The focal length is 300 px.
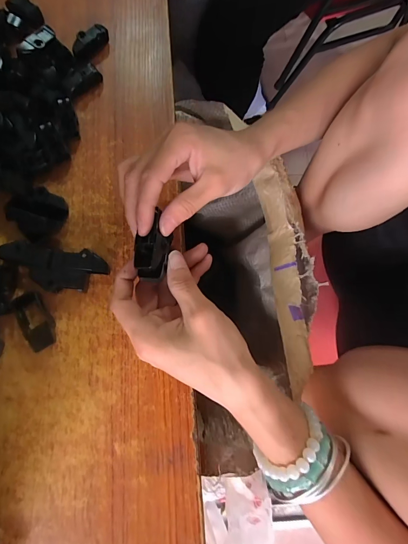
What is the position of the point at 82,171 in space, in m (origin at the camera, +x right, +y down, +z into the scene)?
(-0.126, -0.105, 0.286)

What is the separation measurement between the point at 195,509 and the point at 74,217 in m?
0.27

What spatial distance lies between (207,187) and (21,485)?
0.27m

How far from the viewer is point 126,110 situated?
0.30 m

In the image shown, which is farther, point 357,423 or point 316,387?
point 316,387

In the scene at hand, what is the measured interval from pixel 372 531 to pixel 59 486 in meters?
0.22

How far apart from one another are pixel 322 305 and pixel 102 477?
0.38 m

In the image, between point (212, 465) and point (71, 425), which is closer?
point (71, 425)

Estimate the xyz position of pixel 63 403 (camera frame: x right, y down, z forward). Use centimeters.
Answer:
(-12.1, 10.8, 25.6)

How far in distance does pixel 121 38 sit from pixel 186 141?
0.22m

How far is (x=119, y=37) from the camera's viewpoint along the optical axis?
31.1 centimetres

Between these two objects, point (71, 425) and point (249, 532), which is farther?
point (249, 532)

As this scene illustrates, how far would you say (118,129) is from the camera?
0.972 ft

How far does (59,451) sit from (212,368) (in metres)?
0.16

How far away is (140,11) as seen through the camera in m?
0.32

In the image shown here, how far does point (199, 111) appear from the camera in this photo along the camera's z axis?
1.231ft

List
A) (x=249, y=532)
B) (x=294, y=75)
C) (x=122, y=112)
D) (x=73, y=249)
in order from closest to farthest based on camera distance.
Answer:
(x=73, y=249), (x=122, y=112), (x=249, y=532), (x=294, y=75)

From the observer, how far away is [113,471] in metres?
0.26

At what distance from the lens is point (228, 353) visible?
205 mm

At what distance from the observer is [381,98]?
198 mm

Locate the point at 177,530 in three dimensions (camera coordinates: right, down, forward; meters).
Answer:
(-0.025, 0.195, 0.258)

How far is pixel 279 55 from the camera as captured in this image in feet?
3.62

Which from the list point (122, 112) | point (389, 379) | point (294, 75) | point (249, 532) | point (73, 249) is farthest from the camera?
point (294, 75)
